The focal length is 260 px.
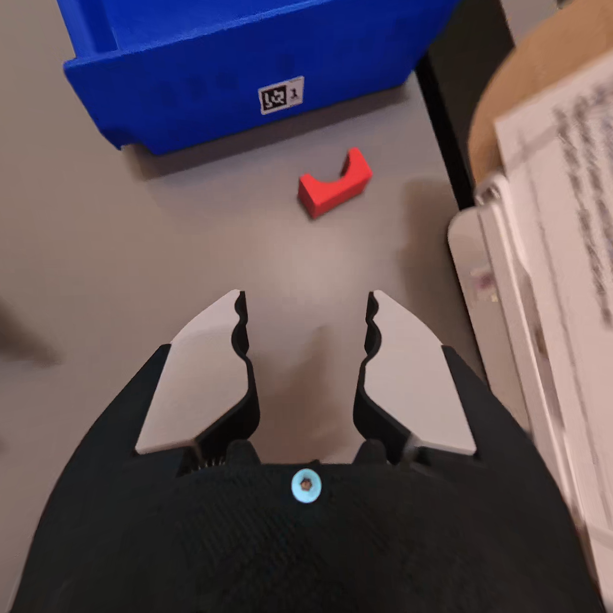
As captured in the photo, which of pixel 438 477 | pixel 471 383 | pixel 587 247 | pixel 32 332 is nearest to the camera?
pixel 438 477

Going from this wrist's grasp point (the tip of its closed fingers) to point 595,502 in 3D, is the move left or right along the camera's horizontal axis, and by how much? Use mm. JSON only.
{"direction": "right", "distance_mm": 164}

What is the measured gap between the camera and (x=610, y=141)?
0.404 feet

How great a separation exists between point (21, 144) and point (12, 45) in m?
0.095

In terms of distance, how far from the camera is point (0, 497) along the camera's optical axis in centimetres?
22.7

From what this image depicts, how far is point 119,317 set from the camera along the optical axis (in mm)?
240

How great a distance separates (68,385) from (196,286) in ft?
0.473

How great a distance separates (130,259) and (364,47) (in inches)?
10.55

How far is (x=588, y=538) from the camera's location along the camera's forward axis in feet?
0.498

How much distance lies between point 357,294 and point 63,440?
0.993ft

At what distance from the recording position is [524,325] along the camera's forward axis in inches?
5.95

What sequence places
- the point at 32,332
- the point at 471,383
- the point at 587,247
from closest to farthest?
the point at 471,383 → the point at 587,247 → the point at 32,332

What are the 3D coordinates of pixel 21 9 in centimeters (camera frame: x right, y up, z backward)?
(-27.1, 28.2, -24.4)

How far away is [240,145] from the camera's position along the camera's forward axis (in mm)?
254

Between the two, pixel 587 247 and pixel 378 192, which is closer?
pixel 587 247

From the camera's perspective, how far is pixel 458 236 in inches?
10.26

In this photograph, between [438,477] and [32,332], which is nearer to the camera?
[438,477]

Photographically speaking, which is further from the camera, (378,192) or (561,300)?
(378,192)

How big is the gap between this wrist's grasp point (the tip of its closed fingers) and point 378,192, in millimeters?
176

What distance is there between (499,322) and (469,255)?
0.074 meters

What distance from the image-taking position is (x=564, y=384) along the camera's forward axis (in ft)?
0.490

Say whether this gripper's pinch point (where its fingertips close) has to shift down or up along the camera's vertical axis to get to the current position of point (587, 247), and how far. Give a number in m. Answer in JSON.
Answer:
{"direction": "up", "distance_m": 0.023}

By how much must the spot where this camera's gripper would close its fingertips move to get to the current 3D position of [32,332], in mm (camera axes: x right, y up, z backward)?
(-250, -31, -89)

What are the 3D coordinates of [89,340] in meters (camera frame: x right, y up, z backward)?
(-0.200, -0.031, -0.237)

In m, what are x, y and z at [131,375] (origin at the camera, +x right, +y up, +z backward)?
(-0.163, -0.065, -0.239)

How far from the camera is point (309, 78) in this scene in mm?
215

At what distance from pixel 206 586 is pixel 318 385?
0.217 meters
